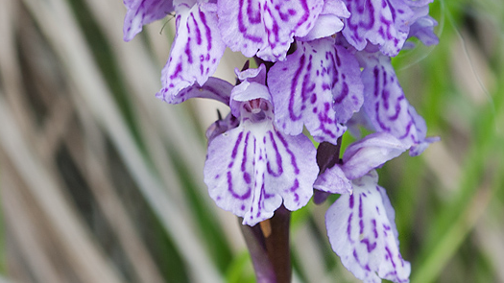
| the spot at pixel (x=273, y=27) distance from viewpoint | 0.14m |
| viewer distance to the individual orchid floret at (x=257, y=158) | 0.14m |
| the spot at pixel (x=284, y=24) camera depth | 0.14m |
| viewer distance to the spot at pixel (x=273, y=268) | 0.14m |
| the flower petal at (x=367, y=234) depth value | 0.15m |
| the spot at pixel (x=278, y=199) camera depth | 0.14m |
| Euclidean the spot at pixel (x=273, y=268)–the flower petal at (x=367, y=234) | 0.01m |
